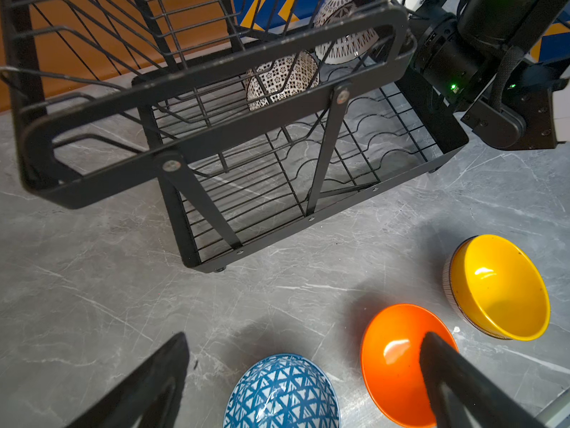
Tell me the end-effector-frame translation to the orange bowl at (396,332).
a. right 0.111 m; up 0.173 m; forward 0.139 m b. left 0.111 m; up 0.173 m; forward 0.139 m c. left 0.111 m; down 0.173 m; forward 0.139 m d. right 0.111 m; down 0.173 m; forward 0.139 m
d
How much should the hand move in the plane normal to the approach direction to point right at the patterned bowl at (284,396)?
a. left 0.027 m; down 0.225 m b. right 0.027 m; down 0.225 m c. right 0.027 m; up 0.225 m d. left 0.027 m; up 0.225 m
a
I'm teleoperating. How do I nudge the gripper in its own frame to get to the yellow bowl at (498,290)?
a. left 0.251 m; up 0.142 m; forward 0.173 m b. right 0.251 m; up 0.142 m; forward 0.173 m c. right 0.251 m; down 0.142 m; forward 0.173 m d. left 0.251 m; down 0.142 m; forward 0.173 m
c
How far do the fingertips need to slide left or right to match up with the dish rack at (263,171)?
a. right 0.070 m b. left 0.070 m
b
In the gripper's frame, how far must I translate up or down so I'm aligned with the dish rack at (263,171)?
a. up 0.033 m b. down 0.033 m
b
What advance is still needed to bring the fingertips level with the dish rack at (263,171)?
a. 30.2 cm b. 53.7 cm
a
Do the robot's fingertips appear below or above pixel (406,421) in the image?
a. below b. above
b
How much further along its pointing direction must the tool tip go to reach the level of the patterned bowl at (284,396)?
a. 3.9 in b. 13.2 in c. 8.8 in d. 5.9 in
a
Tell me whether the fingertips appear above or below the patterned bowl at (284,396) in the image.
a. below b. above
b
